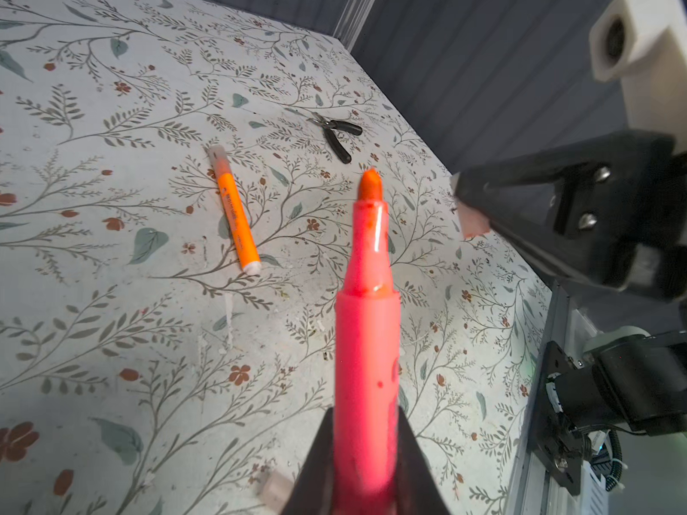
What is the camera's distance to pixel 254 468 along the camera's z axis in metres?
0.19

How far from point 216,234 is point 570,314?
646 mm

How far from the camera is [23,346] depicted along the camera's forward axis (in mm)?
167

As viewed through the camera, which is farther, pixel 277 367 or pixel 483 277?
pixel 483 277

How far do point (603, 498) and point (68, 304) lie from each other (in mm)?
552

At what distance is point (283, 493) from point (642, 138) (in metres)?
0.26

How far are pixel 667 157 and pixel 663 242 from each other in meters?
0.04

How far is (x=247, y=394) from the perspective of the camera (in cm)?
20.5

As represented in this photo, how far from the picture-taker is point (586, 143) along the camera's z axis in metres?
0.13

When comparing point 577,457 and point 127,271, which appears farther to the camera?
point 577,457

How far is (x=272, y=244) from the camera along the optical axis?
0.28 m

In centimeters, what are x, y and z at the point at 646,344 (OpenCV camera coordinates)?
(32.1, 8.6, 28.3)

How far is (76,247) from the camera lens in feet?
0.67

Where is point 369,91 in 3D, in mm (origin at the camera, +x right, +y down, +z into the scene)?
(58, -327, 606)

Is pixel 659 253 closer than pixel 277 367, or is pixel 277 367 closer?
pixel 659 253

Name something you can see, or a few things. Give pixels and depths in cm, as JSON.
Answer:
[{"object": "red-pink pen", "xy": [366, 356], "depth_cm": 6.0}]

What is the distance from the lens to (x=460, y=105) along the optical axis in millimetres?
607

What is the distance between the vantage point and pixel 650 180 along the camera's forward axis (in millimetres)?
121
